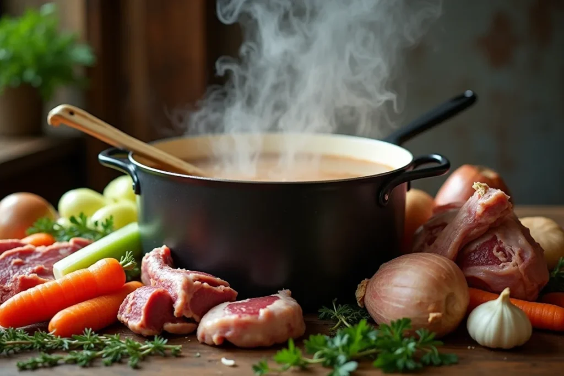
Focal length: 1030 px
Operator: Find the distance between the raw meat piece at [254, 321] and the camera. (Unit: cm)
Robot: around 85 centimeters
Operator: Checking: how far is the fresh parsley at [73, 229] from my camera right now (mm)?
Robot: around 1100 millimeters
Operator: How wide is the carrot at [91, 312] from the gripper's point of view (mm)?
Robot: around 27 millimeters
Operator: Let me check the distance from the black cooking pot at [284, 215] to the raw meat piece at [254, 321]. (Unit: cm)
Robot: around 10 centimeters
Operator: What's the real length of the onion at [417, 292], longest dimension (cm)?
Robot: around 9 centimeters
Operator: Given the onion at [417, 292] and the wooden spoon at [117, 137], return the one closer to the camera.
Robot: the onion
